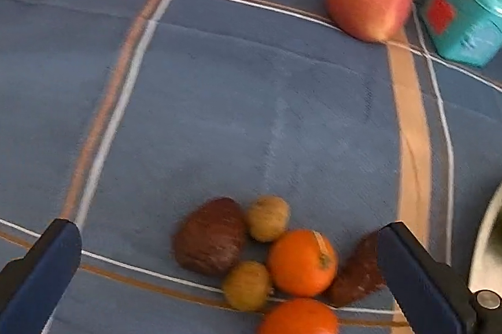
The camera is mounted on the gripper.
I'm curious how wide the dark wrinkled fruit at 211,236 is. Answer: 0.031 metres
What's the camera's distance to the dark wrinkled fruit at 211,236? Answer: 0.160 metres
